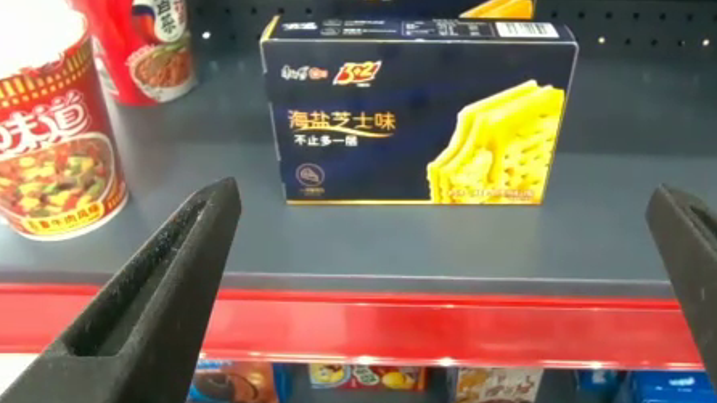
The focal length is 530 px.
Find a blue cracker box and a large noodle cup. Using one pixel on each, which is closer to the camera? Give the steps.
Blue cracker box: at (418, 103), depth ~ 28.0 cm
Large noodle cup: at (21, 124), depth ~ 24.6 cm
Compare the depths: 24.6 < 28.0
Answer: large noodle cup
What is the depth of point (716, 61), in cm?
48.9
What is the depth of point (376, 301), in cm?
27.4
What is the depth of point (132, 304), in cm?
8.8
